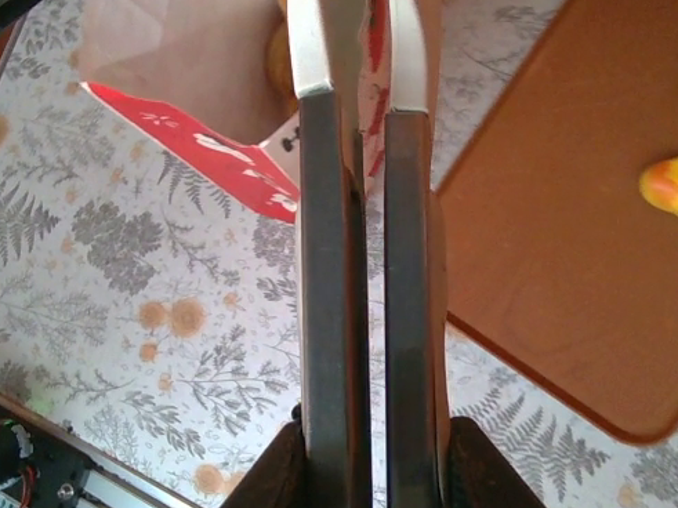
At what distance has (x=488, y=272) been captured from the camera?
46.7 centimetres

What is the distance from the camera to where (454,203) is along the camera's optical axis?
0.487 m

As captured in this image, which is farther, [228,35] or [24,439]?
[24,439]

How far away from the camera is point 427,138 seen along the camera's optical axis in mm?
92

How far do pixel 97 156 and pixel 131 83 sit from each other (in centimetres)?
32.9

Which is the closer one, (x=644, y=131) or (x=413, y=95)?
(x=413, y=95)

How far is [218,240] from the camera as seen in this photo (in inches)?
22.01

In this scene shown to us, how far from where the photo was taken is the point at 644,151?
44.5 cm

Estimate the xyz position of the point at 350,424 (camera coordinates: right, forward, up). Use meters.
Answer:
(0.002, 0.079, -0.025)

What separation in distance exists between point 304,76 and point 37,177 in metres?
0.659

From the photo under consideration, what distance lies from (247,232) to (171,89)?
0.201 meters

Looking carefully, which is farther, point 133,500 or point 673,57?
point 133,500

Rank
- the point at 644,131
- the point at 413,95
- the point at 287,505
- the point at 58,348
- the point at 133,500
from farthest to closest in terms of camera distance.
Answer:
the point at 58,348 → the point at 133,500 → the point at 644,131 → the point at 413,95 → the point at 287,505

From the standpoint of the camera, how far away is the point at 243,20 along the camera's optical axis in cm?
44.8

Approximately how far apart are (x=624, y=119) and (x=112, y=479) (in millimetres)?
597

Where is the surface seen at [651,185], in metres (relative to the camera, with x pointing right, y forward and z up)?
(0.249, 0.416, 0.055)

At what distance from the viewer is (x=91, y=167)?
2.051 ft

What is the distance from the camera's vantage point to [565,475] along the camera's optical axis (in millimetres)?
424

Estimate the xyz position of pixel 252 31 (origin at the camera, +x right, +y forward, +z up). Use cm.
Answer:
(-7.3, 46.3, 18.9)

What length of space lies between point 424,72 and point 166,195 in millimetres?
533

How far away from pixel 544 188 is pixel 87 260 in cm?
48.3

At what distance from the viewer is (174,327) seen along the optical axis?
557 millimetres

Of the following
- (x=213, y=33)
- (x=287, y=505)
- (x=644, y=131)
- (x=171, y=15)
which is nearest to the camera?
(x=287, y=505)
